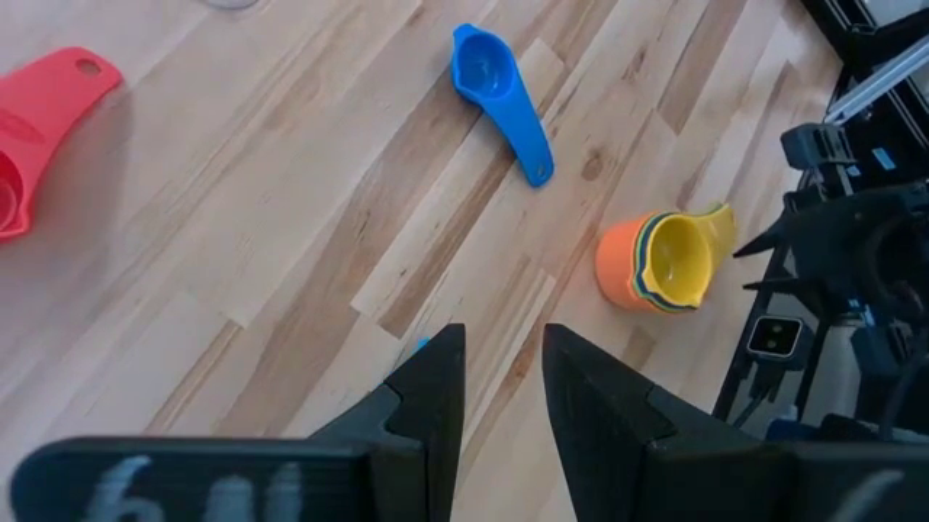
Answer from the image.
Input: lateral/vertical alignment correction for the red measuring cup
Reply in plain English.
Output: Move the gripper 22.8 cm to the left and 5.7 cm up.
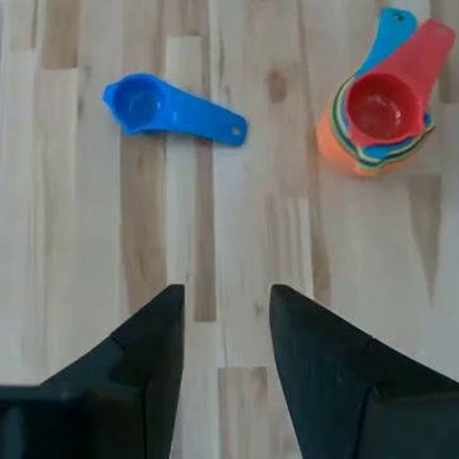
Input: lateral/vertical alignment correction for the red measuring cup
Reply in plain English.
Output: Move the gripper 15.0 cm to the right and 4.8 cm up.
